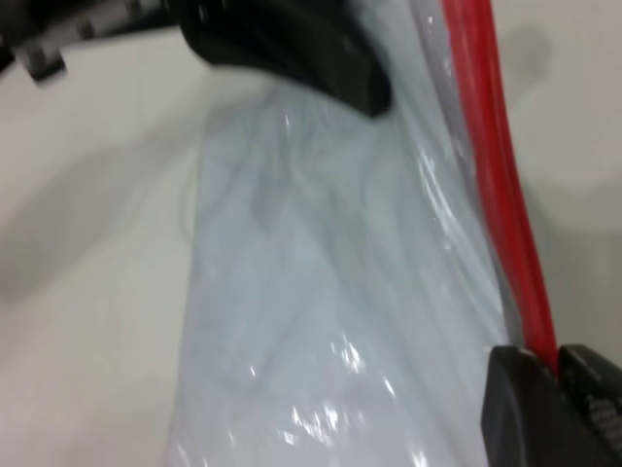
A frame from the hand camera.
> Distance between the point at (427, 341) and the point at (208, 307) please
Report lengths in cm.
12.3 cm
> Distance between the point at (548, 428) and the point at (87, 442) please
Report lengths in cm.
27.5 cm
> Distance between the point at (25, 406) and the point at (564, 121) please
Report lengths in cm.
32.4 cm
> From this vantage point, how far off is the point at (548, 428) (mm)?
93 mm
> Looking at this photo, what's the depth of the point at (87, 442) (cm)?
31.0 cm
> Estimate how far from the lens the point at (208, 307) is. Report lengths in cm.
31.0 cm
